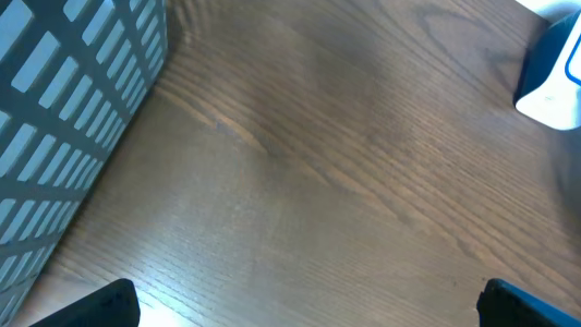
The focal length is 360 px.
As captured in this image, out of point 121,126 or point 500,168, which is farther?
point 500,168

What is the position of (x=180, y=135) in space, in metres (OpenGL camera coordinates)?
(-0.112, 0.028, -0.366)

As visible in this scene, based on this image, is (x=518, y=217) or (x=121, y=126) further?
(x=518, y=217)

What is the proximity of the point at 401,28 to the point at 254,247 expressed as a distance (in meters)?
0.314

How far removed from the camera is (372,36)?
1.393 ft

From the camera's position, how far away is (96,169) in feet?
0.975

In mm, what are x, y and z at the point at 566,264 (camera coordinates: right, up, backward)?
(343, -125, -418)

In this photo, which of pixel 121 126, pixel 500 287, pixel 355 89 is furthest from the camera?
pixel 355 89

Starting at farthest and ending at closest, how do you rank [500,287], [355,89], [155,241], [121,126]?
[355,89]
[155,241]
[121,126]
[500,287]

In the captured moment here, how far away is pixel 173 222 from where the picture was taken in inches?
13.79

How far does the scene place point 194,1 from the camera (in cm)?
39.4

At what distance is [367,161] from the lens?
1.300 feet

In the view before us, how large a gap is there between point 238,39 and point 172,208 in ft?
0.637

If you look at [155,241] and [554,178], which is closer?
[155,241]

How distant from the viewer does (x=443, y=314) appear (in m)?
0.380

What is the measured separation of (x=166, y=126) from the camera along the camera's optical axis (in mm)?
365

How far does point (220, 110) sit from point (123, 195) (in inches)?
5.01

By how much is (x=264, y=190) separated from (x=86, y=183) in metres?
0.160

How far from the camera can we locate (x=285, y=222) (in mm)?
369

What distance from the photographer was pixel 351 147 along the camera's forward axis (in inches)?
15.58

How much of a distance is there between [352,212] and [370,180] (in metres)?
0.041

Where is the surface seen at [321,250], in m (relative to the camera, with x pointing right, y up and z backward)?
(0.032, -0.091, -0.370)

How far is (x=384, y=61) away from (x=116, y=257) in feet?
1.174
